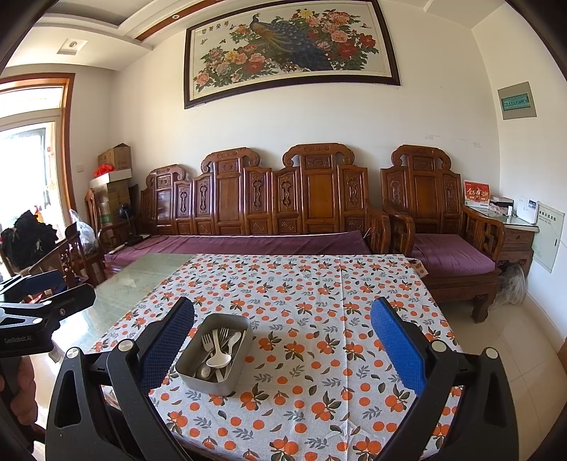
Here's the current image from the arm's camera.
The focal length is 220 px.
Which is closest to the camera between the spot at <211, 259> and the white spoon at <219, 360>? The white spoon at <219, 360>
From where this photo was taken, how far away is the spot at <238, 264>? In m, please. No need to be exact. 0.93 m
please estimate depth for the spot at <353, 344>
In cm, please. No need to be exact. 45 cm
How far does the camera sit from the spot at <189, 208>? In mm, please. 1778 mm
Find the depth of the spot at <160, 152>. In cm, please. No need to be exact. 178 cm
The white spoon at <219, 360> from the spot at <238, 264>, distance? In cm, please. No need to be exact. 55 cm
